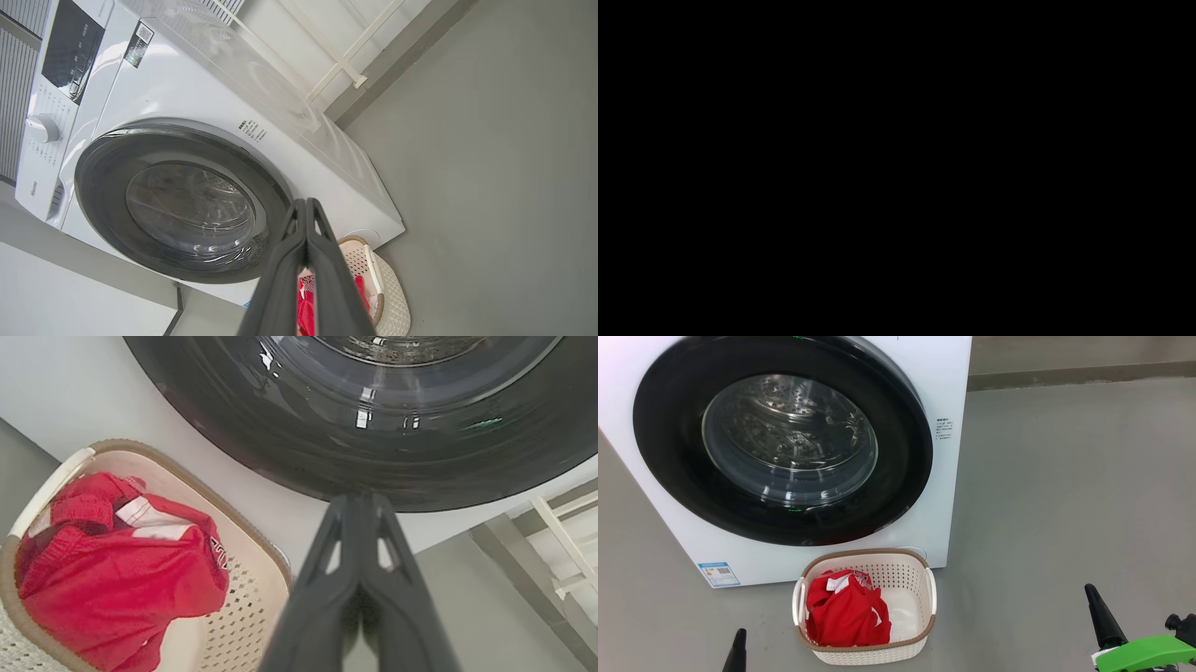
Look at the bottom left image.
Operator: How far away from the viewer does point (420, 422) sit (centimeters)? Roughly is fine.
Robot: approx. 47 cm
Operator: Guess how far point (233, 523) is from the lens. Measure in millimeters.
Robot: approx. 583 mm
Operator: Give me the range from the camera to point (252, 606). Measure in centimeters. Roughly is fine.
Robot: approx. 64 cm
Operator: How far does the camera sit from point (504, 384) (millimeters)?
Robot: approx. 428 mm
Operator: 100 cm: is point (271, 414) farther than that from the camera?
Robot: no
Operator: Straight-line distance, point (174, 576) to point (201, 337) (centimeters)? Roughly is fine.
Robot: approx. 22 cm
